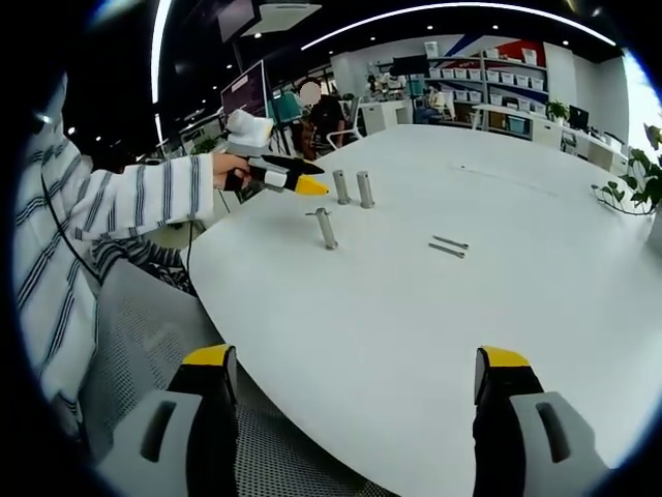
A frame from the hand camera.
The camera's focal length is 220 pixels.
which one closer to camera, pixel <318, 418> or pixel <340, 65>? pixel <318, 418>
Tell me the distance between the camera and pixel <168, 300>. Measure in cm. Say it as you would aloud. twenty-five centimetres
Estimate the distance between the camera and pixel <263, 229>. Measure in cm. Say it as you would aloud. forty-two centimetres
Along the viewing direction, how far away is pixel <329, 70> in cm? Say it as you would aloud. four hundred fifty centimetres
what is distance between pixel <263, 229> and pixel <318, 418>
Measure in cm. Say it as you would aloud. thirty-six centimetres
What's the distance from my viewpoint to pixel <343, 140> in cm? Say it as you would aloud. two hundred five centimetres
What is the distance between the camera and pixel <453, 135> in cm? Say it as you would aloud. seventy-two centimetres
